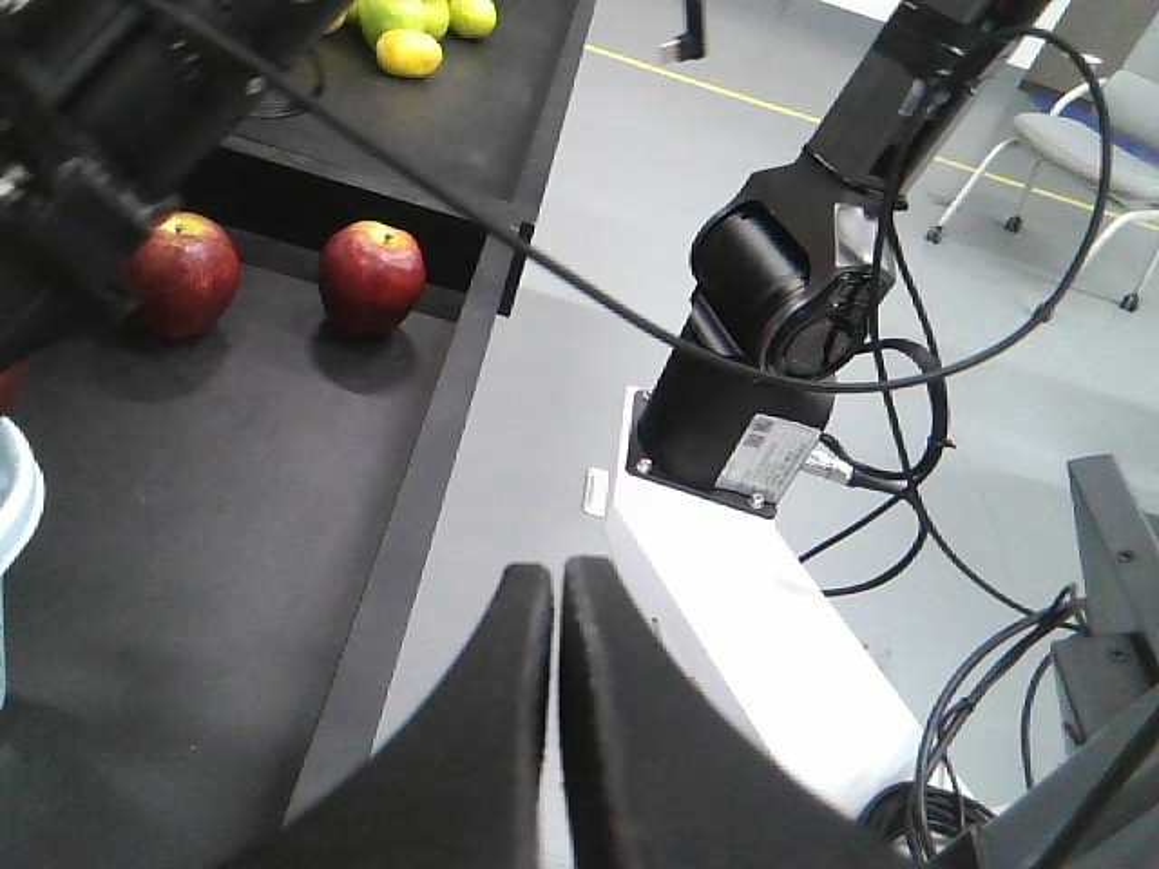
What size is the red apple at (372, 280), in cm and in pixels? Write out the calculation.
True size ≈ 8.2 cm
Edge pixels: (372, 221), (372, 334)
Size in pixels = 334 − 221 = 113 px
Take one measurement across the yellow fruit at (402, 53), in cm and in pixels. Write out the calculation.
True size ≈ 7.4 cm
Edge pixels: (377, 53), (440, 53)
Size in pixels = 440 − 377 = 63 px
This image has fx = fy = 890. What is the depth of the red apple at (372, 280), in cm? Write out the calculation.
Distance = focal length × true size / size in pixels = 890 × 8.2 / 113 = 64.6 cm
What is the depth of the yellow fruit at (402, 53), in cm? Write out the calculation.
Distance = focal length × true size / size in pixels = 890 × 7.4 / 63 = 104.5 cm
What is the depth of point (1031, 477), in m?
2.112
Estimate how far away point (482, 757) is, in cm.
7.3
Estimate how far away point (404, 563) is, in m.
0.448
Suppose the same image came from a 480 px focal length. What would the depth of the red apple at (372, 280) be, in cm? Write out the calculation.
Distance = focal length × true size / size in pixels = 480 × 8.2 / 113 = 34.8 cm
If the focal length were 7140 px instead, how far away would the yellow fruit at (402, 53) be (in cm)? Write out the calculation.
Distance = focal length × true size / size in pixels = 7140 × 7.4 / 63 = 838.7 cm
